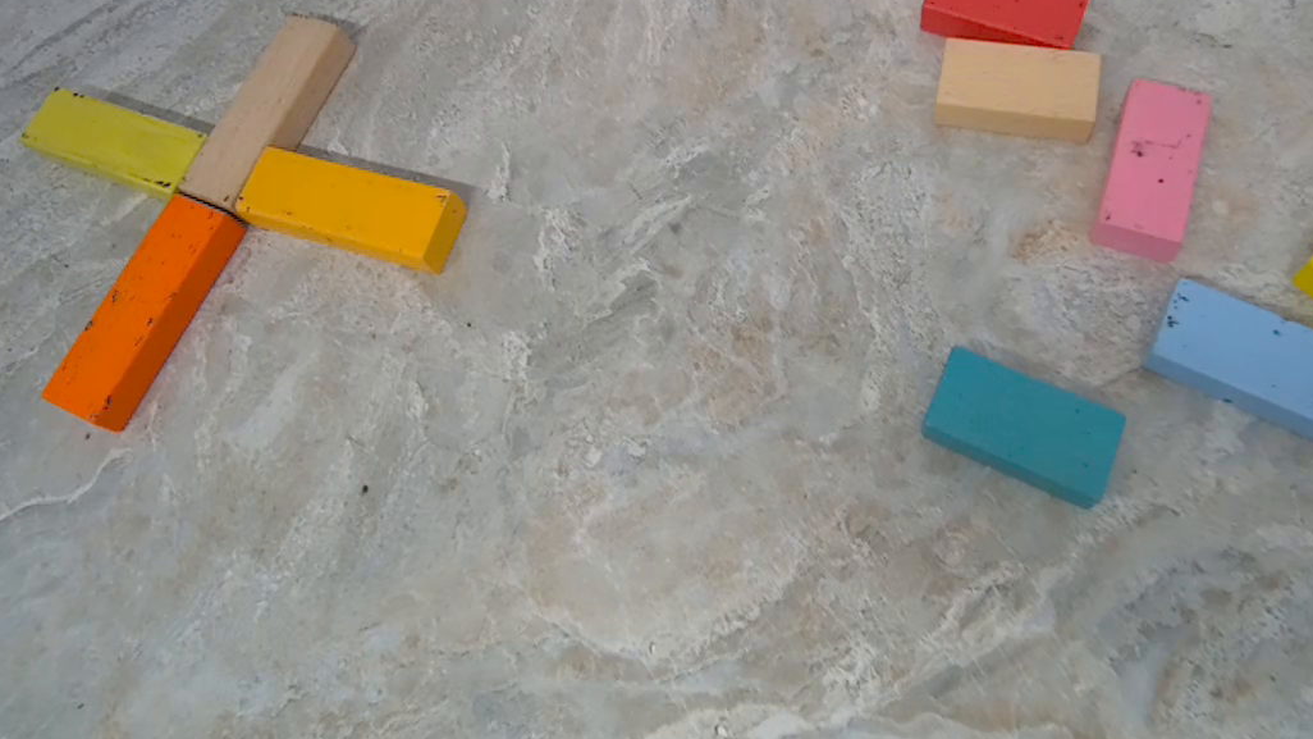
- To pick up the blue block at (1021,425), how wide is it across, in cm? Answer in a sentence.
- The breadth of the blue block at (1021,425) is about 3 centimeters.
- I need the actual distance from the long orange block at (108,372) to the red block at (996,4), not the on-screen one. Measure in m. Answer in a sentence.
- The straight-line distance between the long orange block at (108,372) and the red block at (996,4) is 0.37 meters.
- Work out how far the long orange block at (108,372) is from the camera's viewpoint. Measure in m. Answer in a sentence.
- The range from the camera to the long orange block at (108,372) is 0.33 meters.
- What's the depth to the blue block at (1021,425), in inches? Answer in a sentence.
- Relative to the camera, the blue block at (1021,425) sits at a depth of 11 inches.
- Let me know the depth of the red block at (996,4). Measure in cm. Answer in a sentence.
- Relative to the camera, the red block at (996,4) sits at a depth of 35 centimeters.
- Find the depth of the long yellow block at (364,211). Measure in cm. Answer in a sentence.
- From the lens, the long yellow block at (364,211) is about 34 centimeters away.
